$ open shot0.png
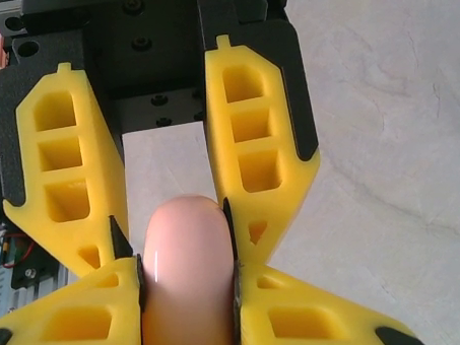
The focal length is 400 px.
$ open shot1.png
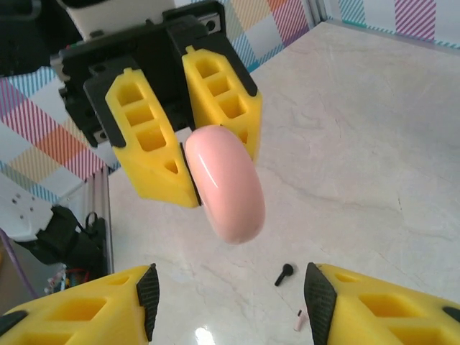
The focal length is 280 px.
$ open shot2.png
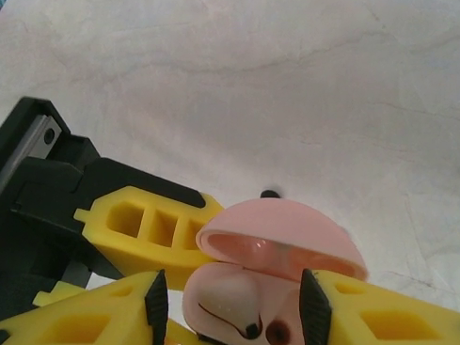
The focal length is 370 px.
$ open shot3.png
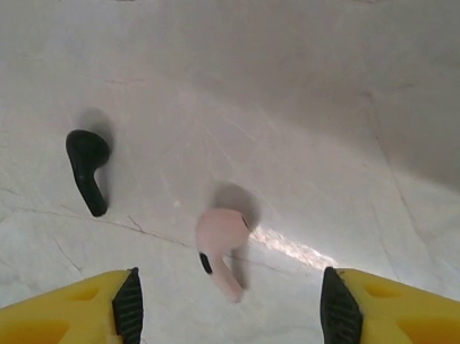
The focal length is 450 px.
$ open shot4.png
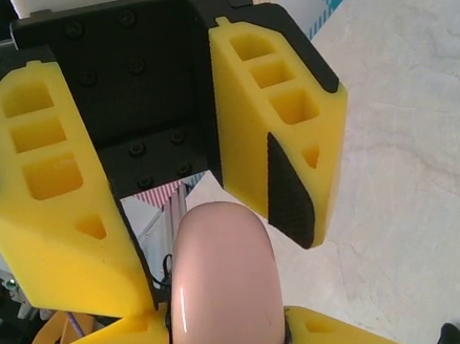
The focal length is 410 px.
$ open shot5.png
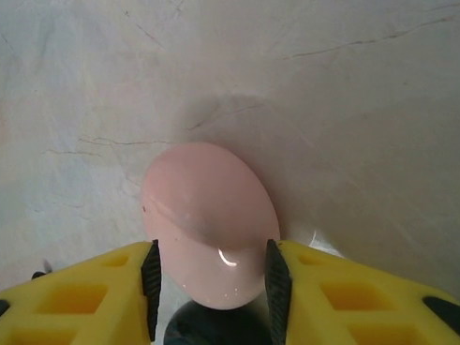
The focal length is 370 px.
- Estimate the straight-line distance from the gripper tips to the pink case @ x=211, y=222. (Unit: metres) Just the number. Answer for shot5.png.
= 0.009
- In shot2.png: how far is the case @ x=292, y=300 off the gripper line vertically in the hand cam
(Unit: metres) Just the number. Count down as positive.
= 0.010
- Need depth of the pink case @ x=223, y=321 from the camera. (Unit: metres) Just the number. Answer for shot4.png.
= 0.068
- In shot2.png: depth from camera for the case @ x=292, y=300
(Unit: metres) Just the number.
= 0.103
